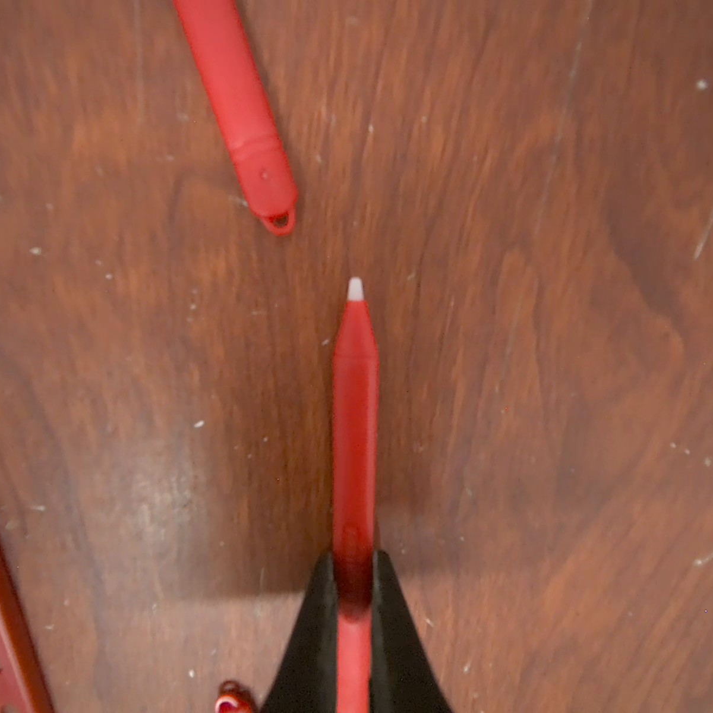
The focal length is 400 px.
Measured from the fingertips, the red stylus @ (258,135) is 91 millimetres away.
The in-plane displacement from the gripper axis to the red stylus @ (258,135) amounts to 18 millimetres to the left and 88 millimetres up.
